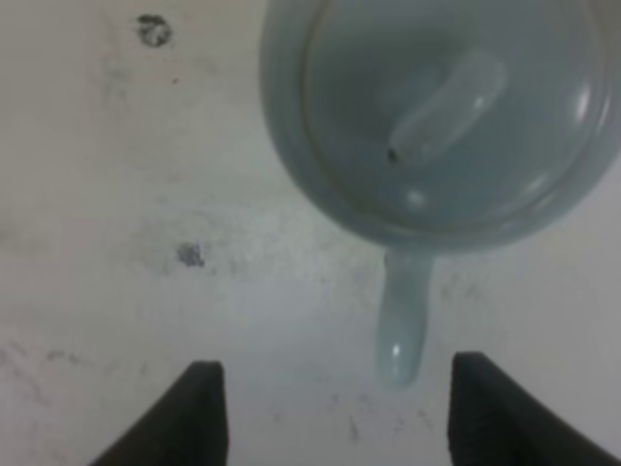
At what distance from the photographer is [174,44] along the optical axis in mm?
171

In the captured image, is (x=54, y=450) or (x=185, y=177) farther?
(x=54, y=450)

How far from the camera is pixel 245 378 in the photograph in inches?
8.50

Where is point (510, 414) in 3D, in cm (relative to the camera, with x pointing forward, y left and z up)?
(9.1, -3.1, -2.7)

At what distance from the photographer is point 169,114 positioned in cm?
18.0

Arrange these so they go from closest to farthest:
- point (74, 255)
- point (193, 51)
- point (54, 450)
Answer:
point (193, 51), point (74, 255), point (54, 450)

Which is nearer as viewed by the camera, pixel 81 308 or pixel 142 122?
pixel 142 122

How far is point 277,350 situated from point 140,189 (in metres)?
0.073

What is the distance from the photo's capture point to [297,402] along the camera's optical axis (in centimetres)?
21.6

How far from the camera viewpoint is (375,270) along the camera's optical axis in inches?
7.45

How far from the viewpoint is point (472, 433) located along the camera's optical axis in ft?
0.341

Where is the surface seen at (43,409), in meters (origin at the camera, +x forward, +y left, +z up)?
(0.240, 0.108, -0.070)

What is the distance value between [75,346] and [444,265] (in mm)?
141

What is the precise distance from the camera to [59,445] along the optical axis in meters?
0.246

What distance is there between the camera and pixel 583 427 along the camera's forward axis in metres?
0.199

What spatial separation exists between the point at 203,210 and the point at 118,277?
43 millimetres

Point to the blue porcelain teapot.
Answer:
[441, 117]

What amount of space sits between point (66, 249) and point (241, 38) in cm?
9.8
